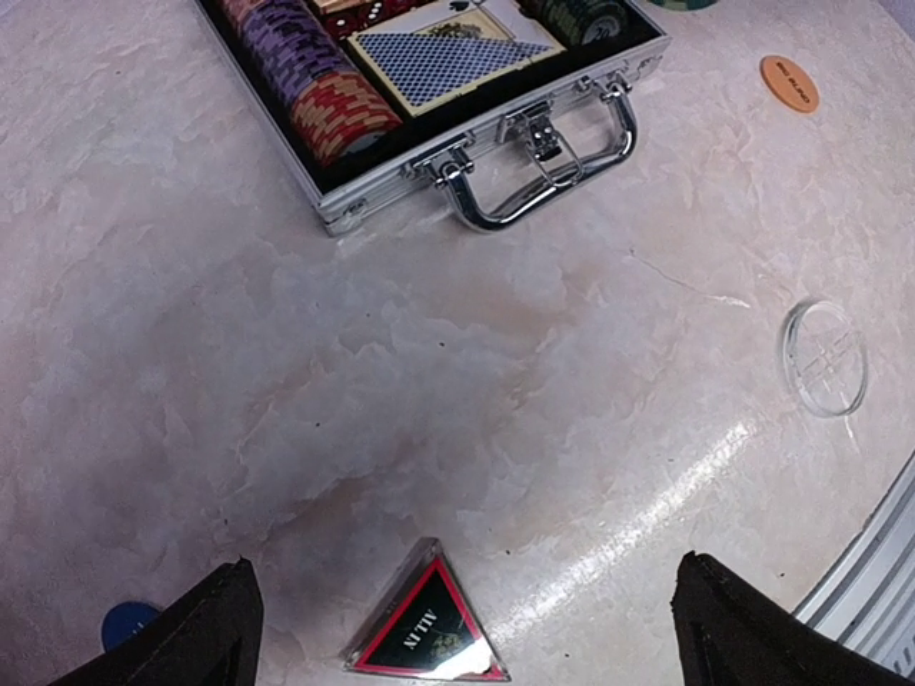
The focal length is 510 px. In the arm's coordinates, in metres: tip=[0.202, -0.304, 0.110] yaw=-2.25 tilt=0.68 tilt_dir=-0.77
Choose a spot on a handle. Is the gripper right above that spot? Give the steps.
Handle: at (449, 175)
Where the gripper would land: (445, 527)
Offset right in the picture ≈ 0.003 m
Offset up in the picture ≈ 0.141 m
Picture right, in the arm's axes = (cos(yaw), sin(yaw)) = (cos(-2.25), sin(-2.25)) = (-0.628, -0.778)
Picture up, in the arm's axes = (-sin(yaw), cos(yaw)) = (0.778, -0.628)
Move = offset right × picture right + offset up × picture up = 0.003 × (-0.628, -0.778) + 0.141 × (0.778, -0.628) = (0.108, -0.091) m
Target = tip + move = (0.202, -0.304) + (0.108, -0.091) = (0.310, -0.395) m
Length of the move = √(0.108² + (-0.091)²) = 0.141 m
Lined up (within 0.02 m)? 0.141 ≥ 0.02, so no
